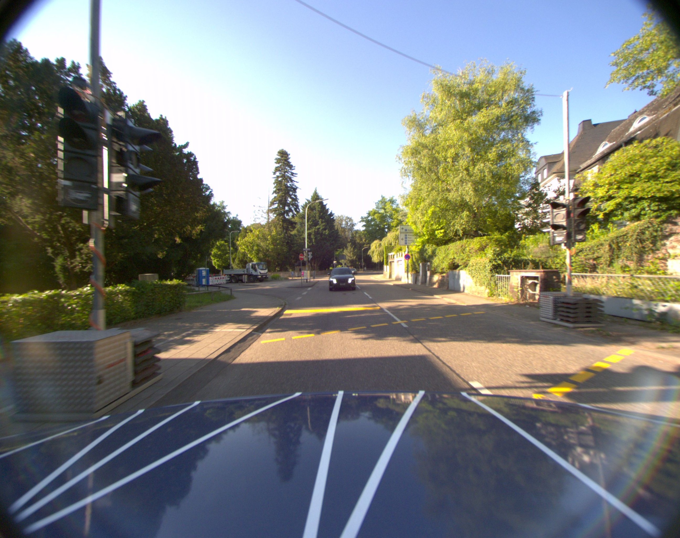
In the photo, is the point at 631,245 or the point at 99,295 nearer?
the point at 99,295

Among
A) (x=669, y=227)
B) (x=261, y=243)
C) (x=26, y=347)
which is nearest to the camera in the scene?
(x=26, y=347)

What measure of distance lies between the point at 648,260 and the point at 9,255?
108 ft

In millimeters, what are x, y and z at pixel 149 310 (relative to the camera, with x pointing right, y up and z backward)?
(-5698, -1160, -7080)

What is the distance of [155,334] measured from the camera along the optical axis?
6.01 meters

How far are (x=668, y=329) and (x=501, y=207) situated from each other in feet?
31.7

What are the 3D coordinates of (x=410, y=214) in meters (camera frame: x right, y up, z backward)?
(4.90, 4.00, -16.77)

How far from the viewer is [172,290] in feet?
26.0

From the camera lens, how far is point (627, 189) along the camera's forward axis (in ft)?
32.9

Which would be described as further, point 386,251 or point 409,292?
point 386,251

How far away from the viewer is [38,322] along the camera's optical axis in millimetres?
4491

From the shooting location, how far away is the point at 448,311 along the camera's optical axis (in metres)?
9.15

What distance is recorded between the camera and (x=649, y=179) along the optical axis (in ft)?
32.3

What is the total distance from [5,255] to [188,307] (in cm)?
1458

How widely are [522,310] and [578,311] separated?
315 cm

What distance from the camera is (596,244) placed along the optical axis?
1074 centimetres

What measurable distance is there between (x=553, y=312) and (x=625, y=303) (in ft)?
6.78

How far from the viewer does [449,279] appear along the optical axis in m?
15.5

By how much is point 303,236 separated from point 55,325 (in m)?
44.3

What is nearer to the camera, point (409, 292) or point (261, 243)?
point (409, 292)

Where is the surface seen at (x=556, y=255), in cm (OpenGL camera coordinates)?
(1067, 81, -1183)

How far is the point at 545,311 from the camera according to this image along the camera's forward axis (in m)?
6.51

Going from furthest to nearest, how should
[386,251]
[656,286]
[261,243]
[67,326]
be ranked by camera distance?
[261,243], [386,251], [656,286], [67,326]
